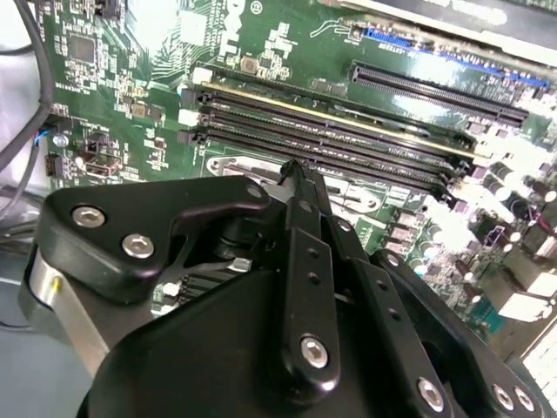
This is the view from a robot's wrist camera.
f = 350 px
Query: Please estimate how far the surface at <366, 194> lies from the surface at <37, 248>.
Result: Around 16.6 cm.
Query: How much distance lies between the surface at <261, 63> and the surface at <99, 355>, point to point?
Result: It's about 14.7 cm.
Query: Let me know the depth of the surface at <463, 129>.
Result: It's roughly 18.3 cm from the lens.
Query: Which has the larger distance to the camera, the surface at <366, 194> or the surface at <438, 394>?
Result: The surface at <366, 194>, by depth.
